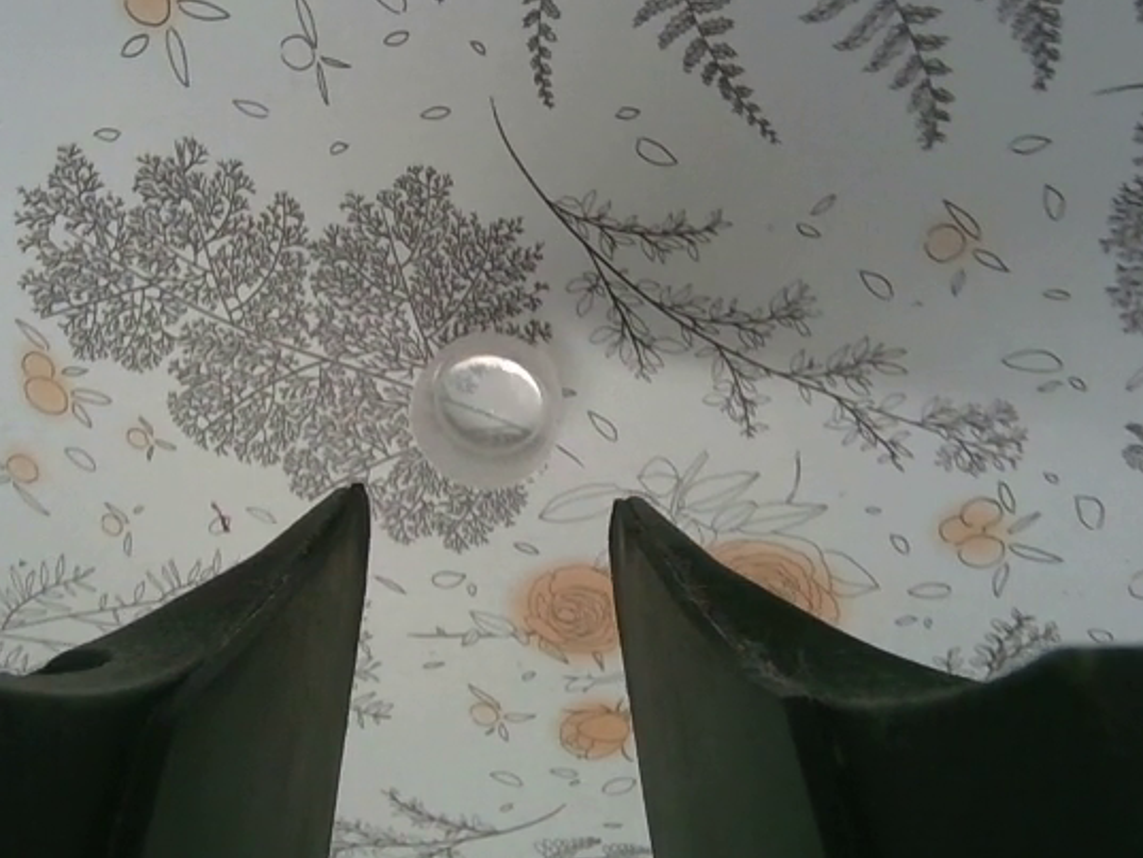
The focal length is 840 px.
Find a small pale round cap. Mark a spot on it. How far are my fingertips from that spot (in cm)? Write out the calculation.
Where the fingertips would meet: at (488, 509), depth: about 14.9 cm
Small pale round cap: at (490, 407), depth: about 18.8 cm
Ahead = object depth - fingertip depth = 18.8 - 14.9 = 3.9 cm
Right of the fingertips: about 0.0 cm
Down from the fingertips: about -1.8 cm
Total distance = sqrt(ahead^2 + right^2 + down^2) = sqrt(3.9^2 + 0.0^2 + (-1.8)^2) = 4.3 cm
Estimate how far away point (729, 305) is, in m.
0.172
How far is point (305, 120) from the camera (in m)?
0.169
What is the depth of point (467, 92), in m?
0.162
